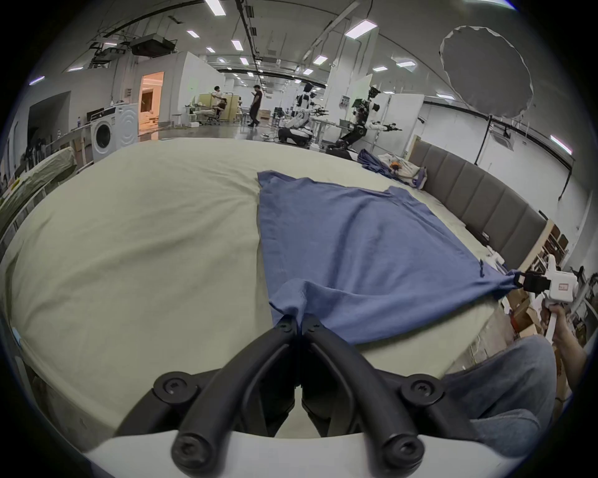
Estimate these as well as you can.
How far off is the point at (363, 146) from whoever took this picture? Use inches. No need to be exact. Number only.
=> 136
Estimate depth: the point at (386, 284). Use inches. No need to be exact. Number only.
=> 9
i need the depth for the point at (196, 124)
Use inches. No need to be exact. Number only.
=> 169
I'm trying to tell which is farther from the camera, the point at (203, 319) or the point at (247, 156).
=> point at (247, 156)
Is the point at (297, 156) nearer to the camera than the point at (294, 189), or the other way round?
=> point at (294, 189)
